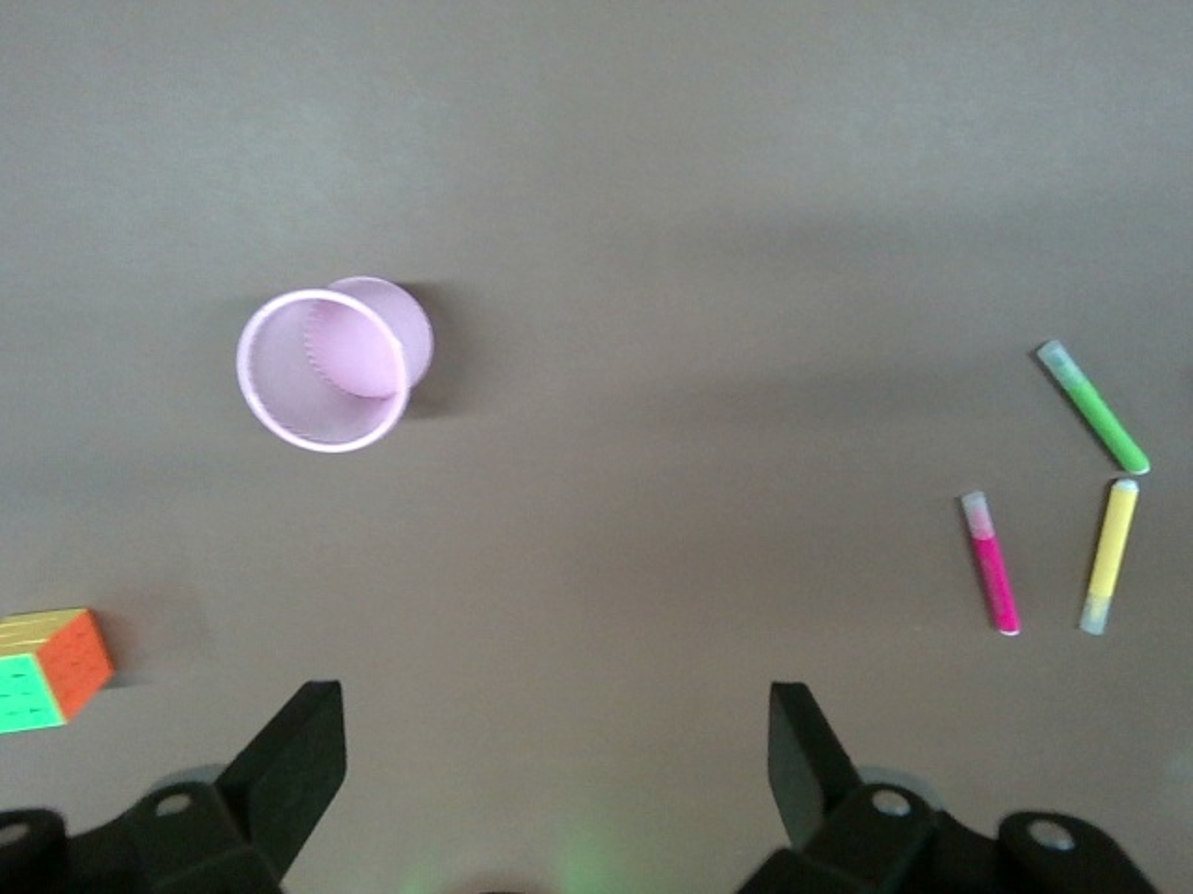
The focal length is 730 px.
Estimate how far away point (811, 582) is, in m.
0.56
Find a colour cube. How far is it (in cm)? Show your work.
Location: (51, 669)
Endpoints: (56, 611), (56, 725)
Apparent span = 725 - 611 = 114 px
True span ≈ 8.0 cm
Depth = focal length · true span / apparent span = 730 · 8.0 / 114 = 51.2 cm
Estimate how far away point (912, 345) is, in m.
0.50
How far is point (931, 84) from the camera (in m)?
0.45
